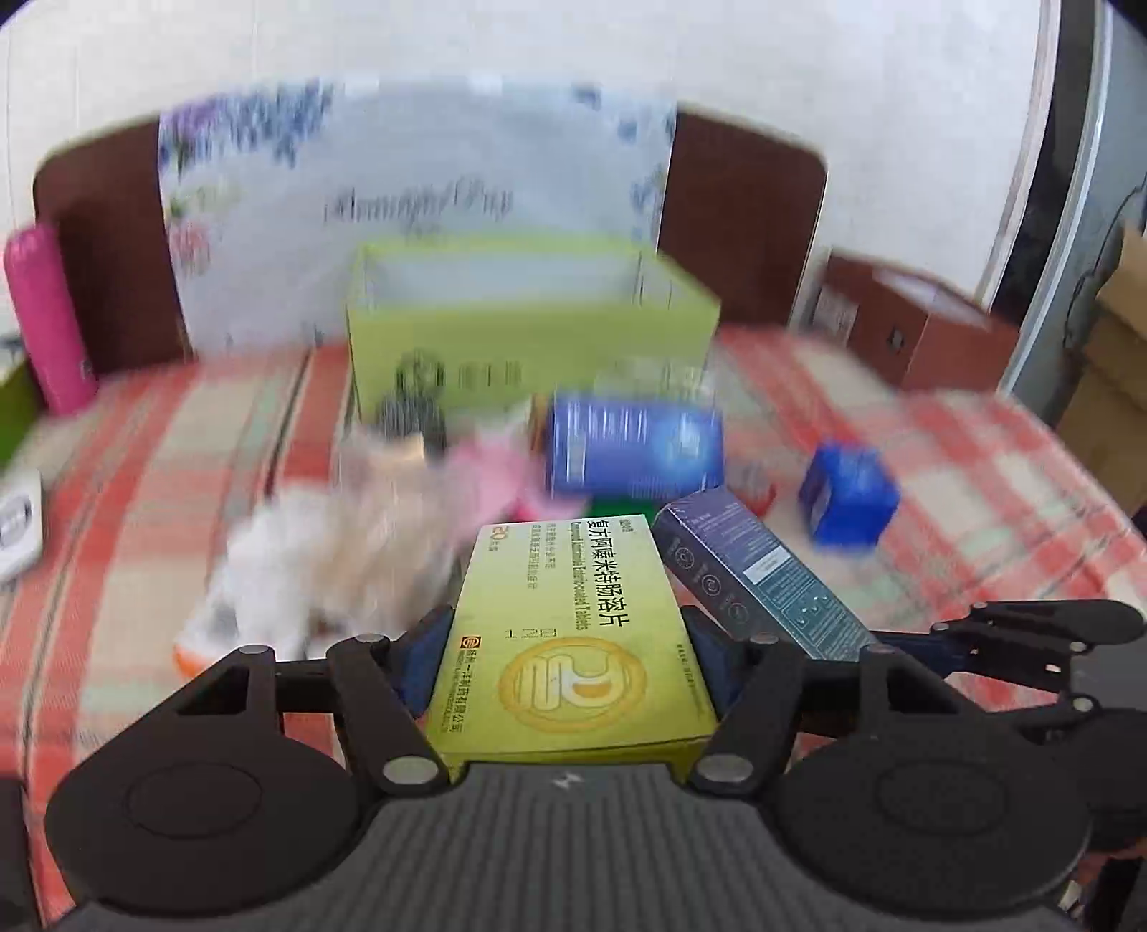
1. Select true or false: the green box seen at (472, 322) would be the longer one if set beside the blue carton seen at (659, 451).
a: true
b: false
a: true
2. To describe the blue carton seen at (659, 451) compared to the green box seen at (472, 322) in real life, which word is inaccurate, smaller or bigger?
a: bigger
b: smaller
a: bigger
